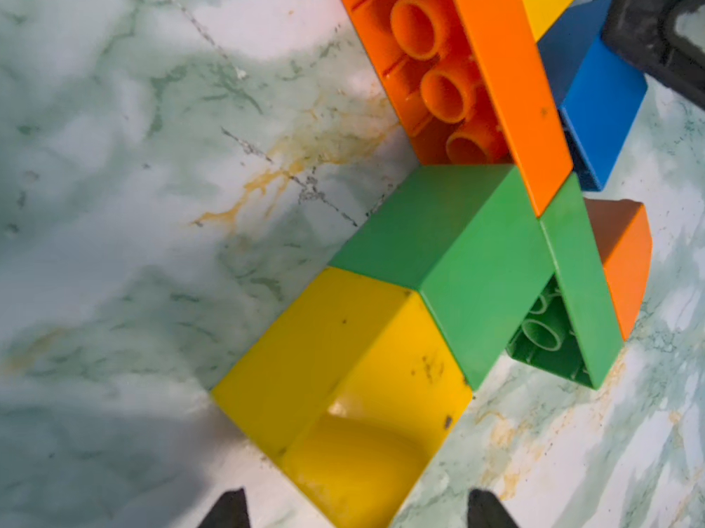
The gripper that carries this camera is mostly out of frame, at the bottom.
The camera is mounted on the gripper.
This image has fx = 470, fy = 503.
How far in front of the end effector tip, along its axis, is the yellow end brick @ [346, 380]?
Around 0.006 metres to go.
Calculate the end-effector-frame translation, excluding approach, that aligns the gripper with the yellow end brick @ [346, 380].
Shift it 0.000 metres left and 0.029 metres up.
